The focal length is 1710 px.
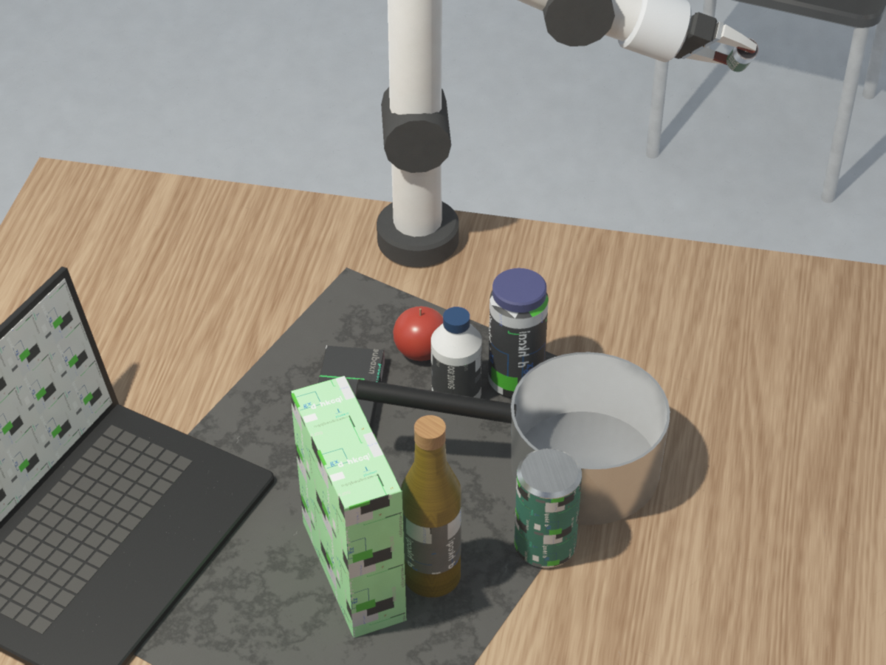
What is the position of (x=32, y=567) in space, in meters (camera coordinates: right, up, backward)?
(-0.430, -0.245, -1.786)

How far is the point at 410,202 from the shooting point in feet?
6.83

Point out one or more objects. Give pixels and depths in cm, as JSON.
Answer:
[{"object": "bottle", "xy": [431, 514], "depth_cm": 167.6}, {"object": "pot", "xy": [574, 421], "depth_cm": 193.9}]

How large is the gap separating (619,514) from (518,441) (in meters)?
0.14

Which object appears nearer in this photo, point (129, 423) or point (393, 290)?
point (129, 423)

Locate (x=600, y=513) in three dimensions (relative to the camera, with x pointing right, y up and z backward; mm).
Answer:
(168, -194, -1825)

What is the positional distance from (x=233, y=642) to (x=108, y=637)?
0.13m

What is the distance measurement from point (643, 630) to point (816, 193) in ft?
6.52

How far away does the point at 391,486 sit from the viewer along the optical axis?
160.8cm

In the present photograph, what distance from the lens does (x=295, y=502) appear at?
186.3 cm

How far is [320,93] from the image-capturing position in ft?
12.47

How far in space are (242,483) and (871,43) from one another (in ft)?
8.29

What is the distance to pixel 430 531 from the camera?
1.70 m

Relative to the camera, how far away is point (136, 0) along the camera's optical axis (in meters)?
4.06

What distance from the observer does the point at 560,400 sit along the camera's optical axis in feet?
6.34

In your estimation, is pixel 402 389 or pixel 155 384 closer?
pixel 402 389

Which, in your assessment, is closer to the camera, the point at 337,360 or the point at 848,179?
the point at 337,360

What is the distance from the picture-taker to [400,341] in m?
1.98
